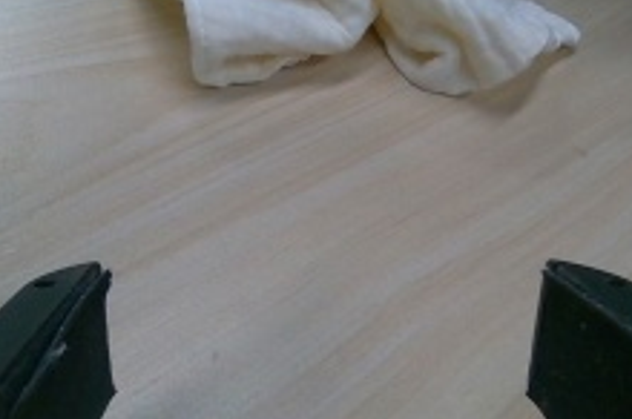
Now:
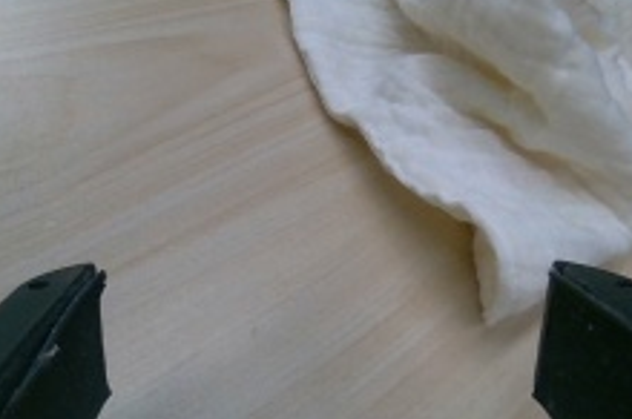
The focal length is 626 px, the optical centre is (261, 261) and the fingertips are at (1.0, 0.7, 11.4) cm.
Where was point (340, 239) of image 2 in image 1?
[304, 260]
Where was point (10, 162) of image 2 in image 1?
out of view
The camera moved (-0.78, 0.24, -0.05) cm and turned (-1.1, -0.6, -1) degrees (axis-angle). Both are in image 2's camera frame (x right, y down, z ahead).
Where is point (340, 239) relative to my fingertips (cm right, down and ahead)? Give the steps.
Match in image 1: (304, 260)
Lens distortion: small
Corrected for the turn = (304, 260) rotated by (1.1, 0.6, 1) degrees = (311, 249)
Disparity in x = 311 - 340 = -29 px
Pixels from centre = 311 - 261 = 50 px
Depth = (focal length · move right - pixels from centre · move ahead) / disparity = (626 · (-0.78) - 50 · (-0.05)) / (-29) = (-488.28 - (-2.5)) / (-29) = -485.78 / (-29) = 16.8 cm
Right of the camera = (x - centre x) · depth / focal length = (340 - 261) · 16.8 / 626 = 2.1 cm
Down from the camera = (y - centre y) · depth / focal length = (239 - 261) · 16.8 / 626 = -0.6 cm
From the fingertips = (right, down, depth) - fingertips = (2.1, -0.6, 16.8) - (1.0, 0.7, 11.4) = (1.1, -1.3, 5.4) cm
Between the fingers? no
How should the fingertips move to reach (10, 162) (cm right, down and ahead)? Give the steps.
Match in image 1: out of view, so can't triangulate
Depth by eye ≈ 16.0 cm
Right of the camera = (x - centre x) · depth / focal length = (10 - 261) · 16.0 / 626 = -6.4 cm
Down from the camera = (y - centre y) · depth / focal length = (162 - 261) · 16.0 / 626 = -2.5 cm
From the fingertips = (right, down, depth) - fingertips = (-6.4, -2.5, 16.0) - (1.0, 0.7, 11.4) = (-7.4, -3.2, 4.6) cm
Between the fingers? no
